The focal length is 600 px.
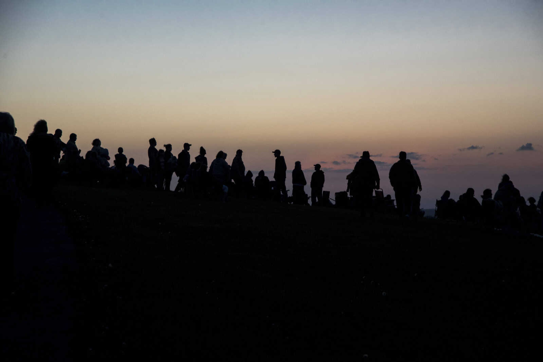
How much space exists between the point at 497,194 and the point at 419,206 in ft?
33.6

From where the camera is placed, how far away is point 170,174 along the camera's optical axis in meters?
27.0

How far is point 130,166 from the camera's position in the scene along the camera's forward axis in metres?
27.2

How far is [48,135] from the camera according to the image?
1323 cm

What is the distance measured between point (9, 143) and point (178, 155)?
20041 mm

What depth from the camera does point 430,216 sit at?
33031mm

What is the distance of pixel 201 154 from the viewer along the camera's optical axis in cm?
2467

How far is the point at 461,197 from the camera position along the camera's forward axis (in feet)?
96.6

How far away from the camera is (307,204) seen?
2798 centimetres

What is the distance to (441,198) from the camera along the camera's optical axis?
32.2 meters

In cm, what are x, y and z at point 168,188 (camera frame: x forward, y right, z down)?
(2741, -476, 33)

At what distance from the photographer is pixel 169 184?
89.9ft

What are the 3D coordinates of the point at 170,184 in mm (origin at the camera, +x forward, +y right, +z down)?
(27422, -4675, 176)

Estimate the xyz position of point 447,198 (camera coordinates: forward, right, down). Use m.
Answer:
(31.61, 9.36, 0.91)
